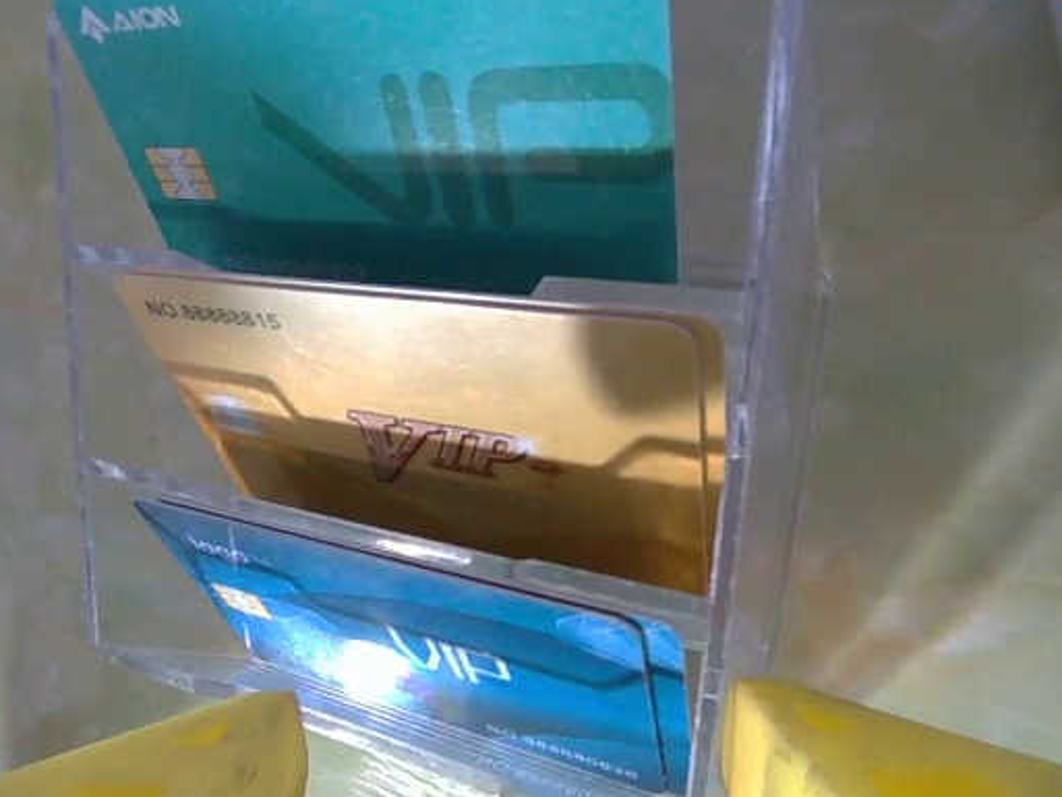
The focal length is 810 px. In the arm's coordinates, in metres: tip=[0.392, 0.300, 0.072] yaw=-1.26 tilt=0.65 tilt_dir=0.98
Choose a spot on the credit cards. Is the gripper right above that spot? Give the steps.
Credit cards: at (410, 119)
Going straight down, the gripper lands at: (576, 680)
Offset right in the image ≈ -0.010 m
Offset up in the image ≈ 0.073 m
Image right, in the arm's axes = (cos(yaw), sin(yaw)) = (cos(-1.26), sin(-1.26)) = (0.306, -0.952)
Image up, in the arm's axes = (-sin(yaw), cos(yaw)) = (0.952, 0.306)
Move = offset right · image right + offset up · image up = -0.010 · (0.306, -0.952) + 0.073 · (0.952, 0.306) = (0.066, 0.032) m
Target = tip + move = (0.392, 0.300) + (0.066, 0.032) = (0.458, 0.332) m
Length of the move = √(0.066² + 0.032²) = 0.073 m
Lined up (within 0.02 m)? 0.073 ≥ 0.02, so no
